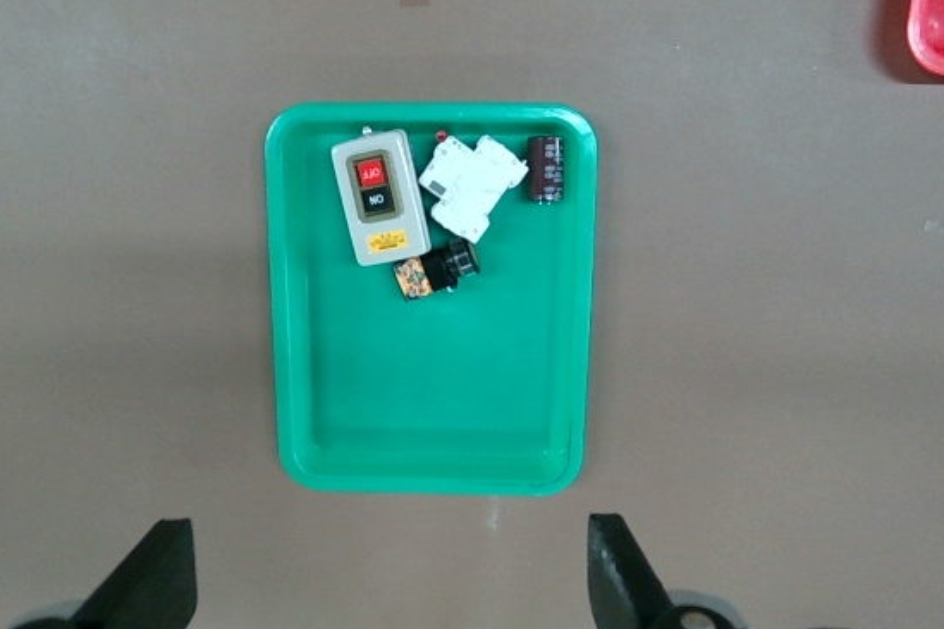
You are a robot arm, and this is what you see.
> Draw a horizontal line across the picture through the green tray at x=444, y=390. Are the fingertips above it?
No
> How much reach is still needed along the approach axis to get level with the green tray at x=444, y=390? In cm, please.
About 42.3 cm
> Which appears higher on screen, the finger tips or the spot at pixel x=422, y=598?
The finger tips
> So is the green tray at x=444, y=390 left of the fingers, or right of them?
Right
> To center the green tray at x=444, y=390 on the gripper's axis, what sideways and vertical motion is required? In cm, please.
Right by 1.6 cm / down by 7.6 cm
